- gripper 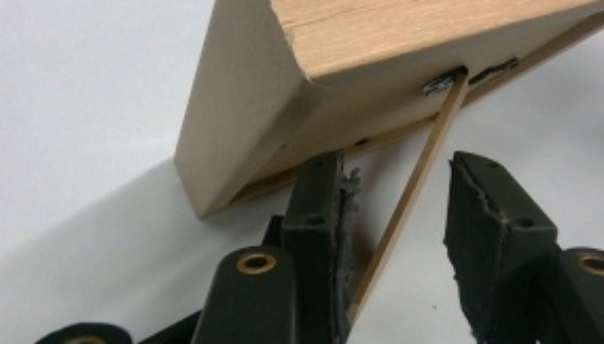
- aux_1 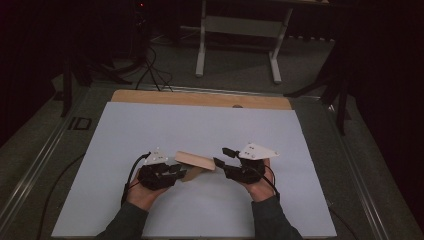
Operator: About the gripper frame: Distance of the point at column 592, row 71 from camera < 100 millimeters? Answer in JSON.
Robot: {"result": false}
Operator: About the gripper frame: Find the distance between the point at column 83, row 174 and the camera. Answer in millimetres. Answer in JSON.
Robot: {"result_mm": 180}
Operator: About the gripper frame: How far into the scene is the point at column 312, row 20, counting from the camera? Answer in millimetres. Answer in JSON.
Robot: {"result_mm": 65}
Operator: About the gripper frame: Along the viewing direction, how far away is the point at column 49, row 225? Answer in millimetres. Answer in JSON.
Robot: {"result_mm": 166}
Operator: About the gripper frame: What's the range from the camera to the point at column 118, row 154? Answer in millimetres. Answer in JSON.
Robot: {"result_mm": 187}
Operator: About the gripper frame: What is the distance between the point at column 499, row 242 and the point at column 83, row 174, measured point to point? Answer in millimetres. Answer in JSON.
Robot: {"result_mm": 157}
